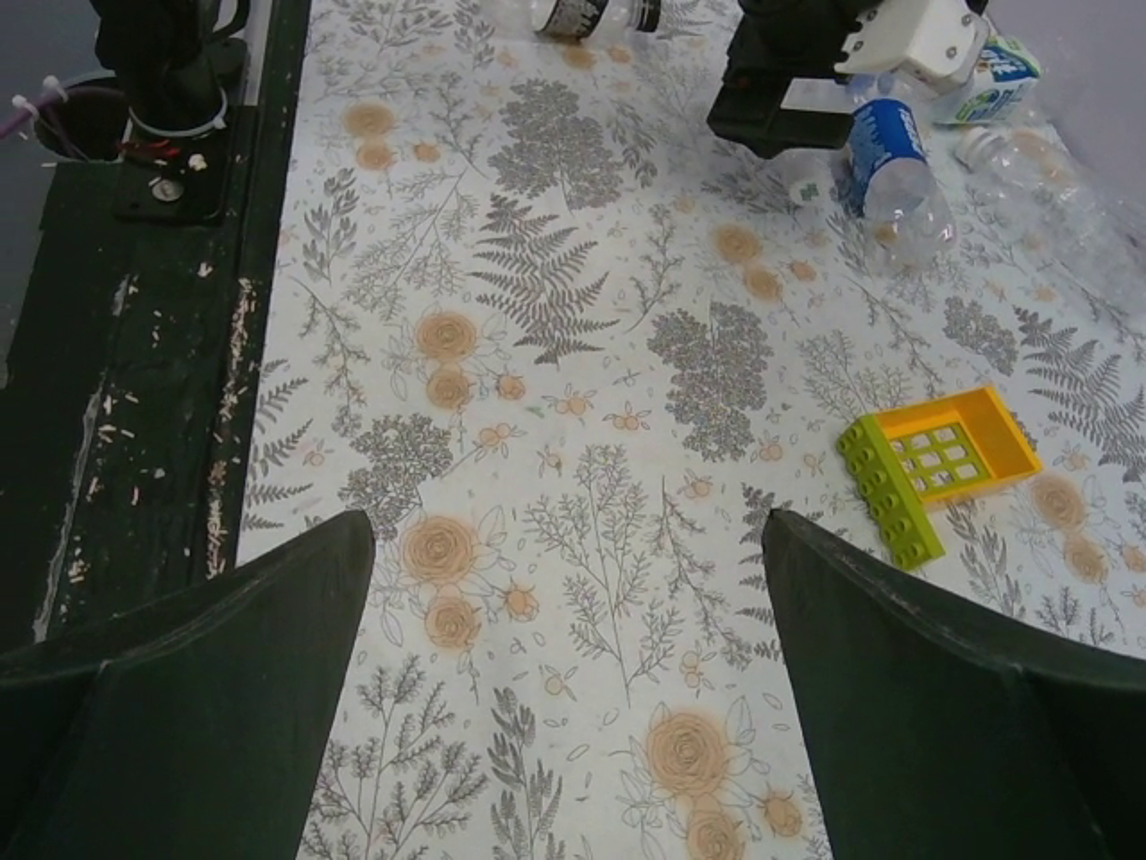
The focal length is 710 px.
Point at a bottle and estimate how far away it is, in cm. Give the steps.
Location: (908, 223)
Opposite edges: (872, 101), (918, 267)
Size in pixels = √((918 − 872)² + (267 − 101)²) = 172 px
Physical size ≈ 13.6 cm
Depth = focal length × physical size / size in pixels = 710 × 13.6 / 172 = 56.1 cm
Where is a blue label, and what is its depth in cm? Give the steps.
Location: (885, 135)
Opposite edges: (852, 154), (923, 148)
Size in pixels = √((923 − 852)² + (154 − 148)²) = 71 px
Physical size ≈ 5.2 cm
Depth = focal length × physical size / size in pixels = 710 × 5.2 / 71 = 52.0 cm
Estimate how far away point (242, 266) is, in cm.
47.6
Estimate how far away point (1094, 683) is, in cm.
6.2
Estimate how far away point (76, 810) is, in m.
0.06
